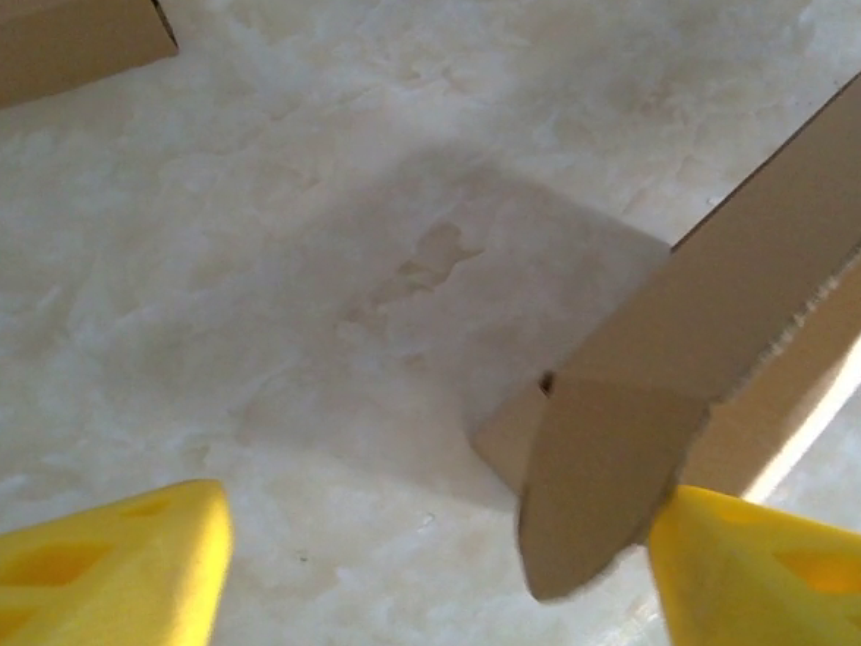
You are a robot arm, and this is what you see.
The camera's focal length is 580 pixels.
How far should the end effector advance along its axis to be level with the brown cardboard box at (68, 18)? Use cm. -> Looks like 23.6 cm.
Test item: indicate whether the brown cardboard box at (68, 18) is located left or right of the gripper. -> From what I can see, left.
